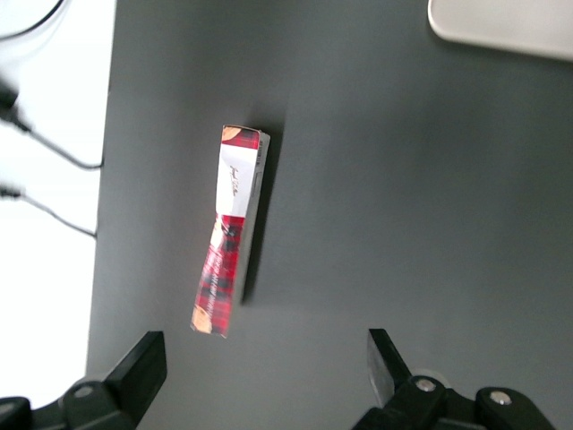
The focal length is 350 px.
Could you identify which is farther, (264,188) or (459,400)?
(264,188)

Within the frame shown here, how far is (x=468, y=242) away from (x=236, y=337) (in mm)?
330

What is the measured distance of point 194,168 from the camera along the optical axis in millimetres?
454

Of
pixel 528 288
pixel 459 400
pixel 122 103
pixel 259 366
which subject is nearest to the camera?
pixel 459 400

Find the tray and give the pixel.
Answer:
(505, 26)

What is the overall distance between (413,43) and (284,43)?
15.0 centimetres

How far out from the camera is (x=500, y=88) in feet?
1.29

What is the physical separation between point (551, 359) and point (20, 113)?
0.77 m

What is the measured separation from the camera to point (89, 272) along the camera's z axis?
1.641 ft

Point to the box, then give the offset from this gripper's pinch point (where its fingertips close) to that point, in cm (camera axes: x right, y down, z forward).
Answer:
[231, 231], offset (-4.9, -4.0, 20.4)

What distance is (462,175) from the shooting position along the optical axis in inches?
16.26

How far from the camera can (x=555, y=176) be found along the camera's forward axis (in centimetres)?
40.0

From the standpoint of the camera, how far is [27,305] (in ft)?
1.72

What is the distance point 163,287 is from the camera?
488mm

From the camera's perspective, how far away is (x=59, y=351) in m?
0.53

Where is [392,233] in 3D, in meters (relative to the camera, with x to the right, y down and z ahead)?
(0.130, 0.017, 0.436)

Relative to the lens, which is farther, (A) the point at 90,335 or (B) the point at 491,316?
(A) the point at 90,335

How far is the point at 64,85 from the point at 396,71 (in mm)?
430

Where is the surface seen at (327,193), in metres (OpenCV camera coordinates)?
(0.048, -0.034, 0.437)
